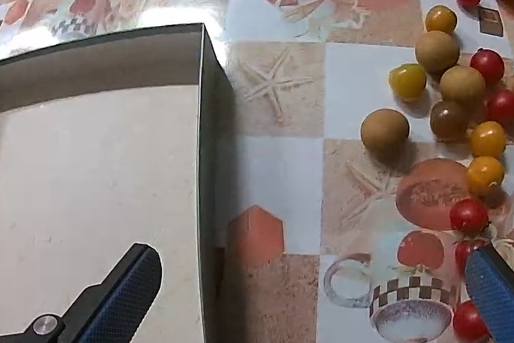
> How wide is the tan round fruit at [437, 51] where the fingers would close on it?
Options: 1.2 cm | 5.4 cm | 0.6 cm | 2.6 cm
2.6 cm
> Guess how far the tan round fruit at [437, 51] is from the lens.
Options: 4.9 cm | 9.9 cm | 40.8 cm | 20.1 cm
20.1 cm
> How far is the white tray at [78, 152] to the tan round fruit at [437, 51]?
Options: 22.9 cm | 12.0 cm | 6.3 cm
22.9 cm
> How far from the camera would you say the white tray at [78, 152] is?
Options: 68.1 cm | 19.7 cm | 36.7 cm
19.7 cm
